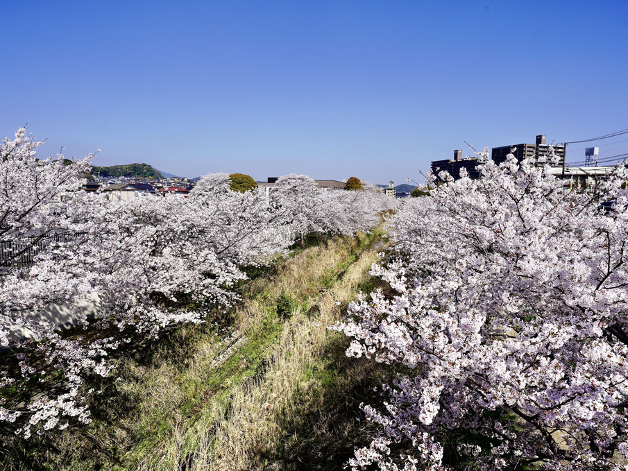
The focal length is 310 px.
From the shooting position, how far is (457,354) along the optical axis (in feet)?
9.23

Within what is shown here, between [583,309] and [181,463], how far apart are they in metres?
5.72

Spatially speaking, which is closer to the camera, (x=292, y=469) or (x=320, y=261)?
(x=292, y=469)

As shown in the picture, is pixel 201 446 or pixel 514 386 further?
pixel 201 446

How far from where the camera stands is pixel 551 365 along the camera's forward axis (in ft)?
9.30

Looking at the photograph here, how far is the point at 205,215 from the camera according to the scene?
9.79 m

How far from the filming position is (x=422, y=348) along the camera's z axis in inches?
126

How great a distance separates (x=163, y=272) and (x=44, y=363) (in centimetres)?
300

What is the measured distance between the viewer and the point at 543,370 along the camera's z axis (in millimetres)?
2808

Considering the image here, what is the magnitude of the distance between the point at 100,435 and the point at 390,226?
16625 millimetres

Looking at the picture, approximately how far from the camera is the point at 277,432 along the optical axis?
5222mm

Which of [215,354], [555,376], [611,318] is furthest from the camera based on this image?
[215,354]

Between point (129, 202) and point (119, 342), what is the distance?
13.3ft

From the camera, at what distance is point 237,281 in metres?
12.5

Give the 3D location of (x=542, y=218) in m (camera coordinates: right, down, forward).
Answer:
(3.54, -0.26, 4.90)

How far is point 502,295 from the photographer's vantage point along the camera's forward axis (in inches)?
149

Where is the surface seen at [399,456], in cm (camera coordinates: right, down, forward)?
(112, 291, 411)

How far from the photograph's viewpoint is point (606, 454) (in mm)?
2937

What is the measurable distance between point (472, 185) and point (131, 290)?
26.3 ft

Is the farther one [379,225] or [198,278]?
[379,225]

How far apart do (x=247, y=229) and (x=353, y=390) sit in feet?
22.1

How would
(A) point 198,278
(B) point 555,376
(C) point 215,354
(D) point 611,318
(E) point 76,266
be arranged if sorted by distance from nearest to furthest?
(B) point 555,376 → (D) point 611,318 → (E) point 76,266 → (C) point 215,354 → (A) point 198,278

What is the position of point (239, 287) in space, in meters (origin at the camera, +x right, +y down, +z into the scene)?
(-2.92, 2.02, 11.91)
